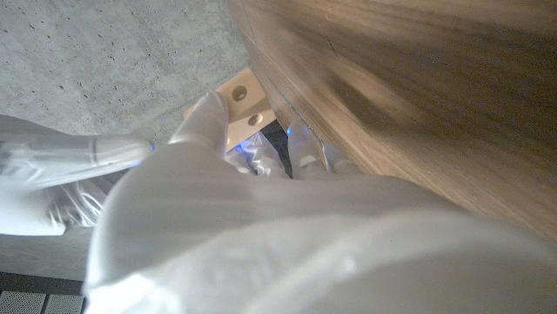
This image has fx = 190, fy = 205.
**Measured from the camera, is pixel (220, 28) farther than pixel (362, 66)?**
yes

**Measured from the camera, is pixel (127, 151) farther than pixel (491, 48)?**
yes

**Measured from the camera, is pixel (480, 163) farther than pixel (392, 73)?**
no

**What's the distance between pixel (220, 28) and pixel (480, 163)? Use millimetres. Leave out the unit.**
772

**Estimate how far from the lens pixel (77, 67) is. Use millimetres. Leave out the unit.**
595

